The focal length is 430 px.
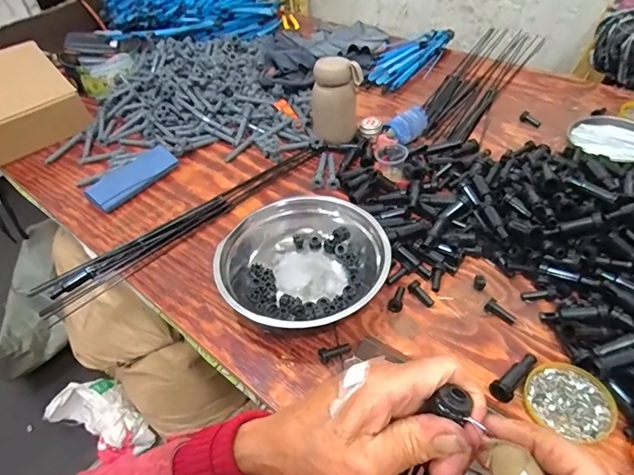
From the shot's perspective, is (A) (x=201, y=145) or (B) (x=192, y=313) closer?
(B) (x=192, y=313)

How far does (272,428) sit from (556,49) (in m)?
1.832

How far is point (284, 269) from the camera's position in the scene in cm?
61.1

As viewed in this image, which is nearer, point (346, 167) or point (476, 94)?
point (346, 167)

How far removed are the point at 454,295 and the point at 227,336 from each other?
0.989 feet

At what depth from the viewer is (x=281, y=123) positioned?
33.81 inches

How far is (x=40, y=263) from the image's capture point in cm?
135.7

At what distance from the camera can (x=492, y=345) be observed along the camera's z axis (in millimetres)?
508

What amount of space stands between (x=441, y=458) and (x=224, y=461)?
4.88 inches

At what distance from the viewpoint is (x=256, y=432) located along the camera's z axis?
0.820 ft

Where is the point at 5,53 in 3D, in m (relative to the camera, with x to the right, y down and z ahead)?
(-0.766, -0.451, 1.051)

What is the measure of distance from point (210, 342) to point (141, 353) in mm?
527

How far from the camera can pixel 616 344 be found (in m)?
0.473

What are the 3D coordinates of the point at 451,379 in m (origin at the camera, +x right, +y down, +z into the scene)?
(0.075, 0.079, 0.236)

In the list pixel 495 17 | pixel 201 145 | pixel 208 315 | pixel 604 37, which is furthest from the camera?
pixel 495 17

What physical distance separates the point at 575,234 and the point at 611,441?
0.256 m

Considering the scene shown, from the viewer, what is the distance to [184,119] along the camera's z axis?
0.890 m

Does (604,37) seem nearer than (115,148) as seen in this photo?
No

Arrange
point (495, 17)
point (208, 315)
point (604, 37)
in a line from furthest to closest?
point (495, 17), point (604, 37), point (208, 315)

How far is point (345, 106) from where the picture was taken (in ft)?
2.590

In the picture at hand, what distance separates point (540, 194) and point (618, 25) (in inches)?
27.17

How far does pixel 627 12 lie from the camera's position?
1028 mm

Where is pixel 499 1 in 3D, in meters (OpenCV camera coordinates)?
(0.703, -0.912, 1.729)
